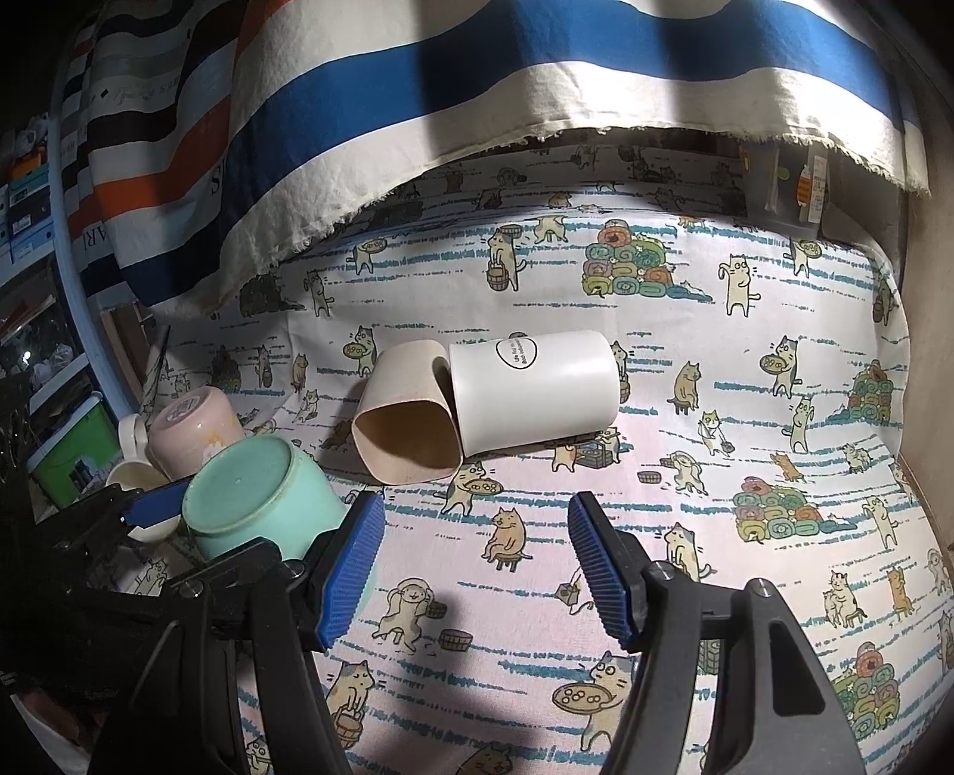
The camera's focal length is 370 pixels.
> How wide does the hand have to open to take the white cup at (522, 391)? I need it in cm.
7 cm
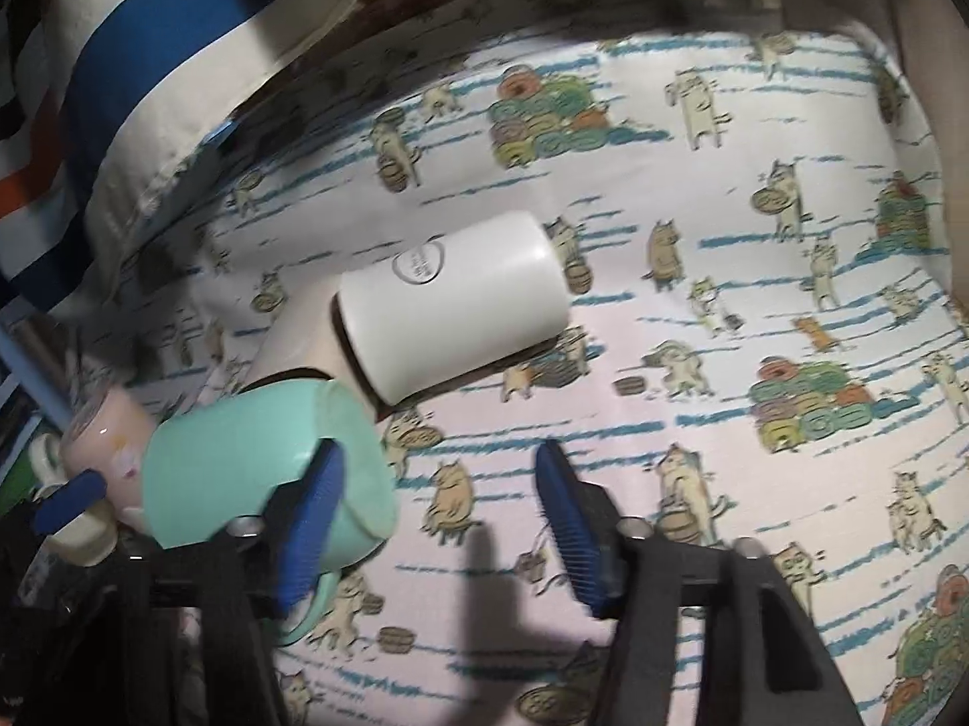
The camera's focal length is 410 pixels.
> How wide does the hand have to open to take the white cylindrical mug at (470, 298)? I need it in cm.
7 cm
